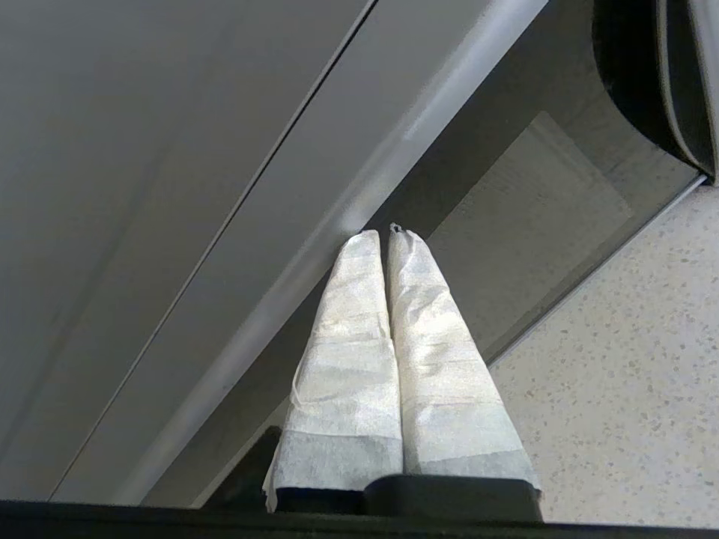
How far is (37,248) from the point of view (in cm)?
21.6

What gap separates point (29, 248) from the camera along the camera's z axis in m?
0.22

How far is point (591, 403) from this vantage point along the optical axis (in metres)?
0.33

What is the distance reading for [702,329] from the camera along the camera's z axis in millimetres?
299

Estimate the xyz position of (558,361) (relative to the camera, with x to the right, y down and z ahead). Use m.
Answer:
(0.138, 0.065, 0.343)

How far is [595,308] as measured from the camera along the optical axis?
33.4 cm

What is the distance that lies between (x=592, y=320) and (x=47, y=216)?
1.080ft

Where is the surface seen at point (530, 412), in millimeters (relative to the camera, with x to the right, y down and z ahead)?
(122, 102, 351)

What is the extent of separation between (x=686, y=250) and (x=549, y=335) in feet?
0.33

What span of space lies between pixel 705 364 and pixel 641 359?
3.3 cm

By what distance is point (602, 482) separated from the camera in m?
0.32

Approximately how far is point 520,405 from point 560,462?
44 millimetres

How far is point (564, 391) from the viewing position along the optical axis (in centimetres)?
34.0

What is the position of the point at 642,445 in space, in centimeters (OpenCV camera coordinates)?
(17.8, 11.1, 31.1)

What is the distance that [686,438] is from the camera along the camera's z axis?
0.981ft

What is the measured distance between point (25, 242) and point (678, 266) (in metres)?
0.37

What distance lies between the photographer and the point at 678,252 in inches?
12.14

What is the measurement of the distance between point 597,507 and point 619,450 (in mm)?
41
